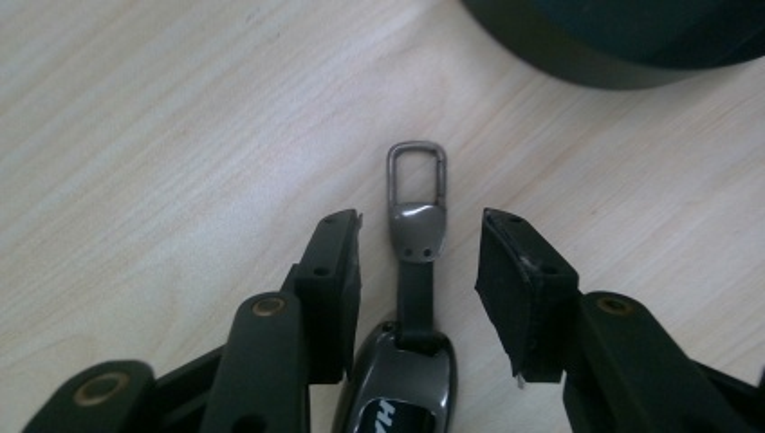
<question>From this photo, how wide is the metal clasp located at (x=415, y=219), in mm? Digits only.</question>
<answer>20</answer>
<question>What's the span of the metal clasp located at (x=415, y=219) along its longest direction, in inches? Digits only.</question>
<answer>1.7</answer>
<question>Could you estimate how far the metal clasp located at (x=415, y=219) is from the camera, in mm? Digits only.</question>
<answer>139</answer>
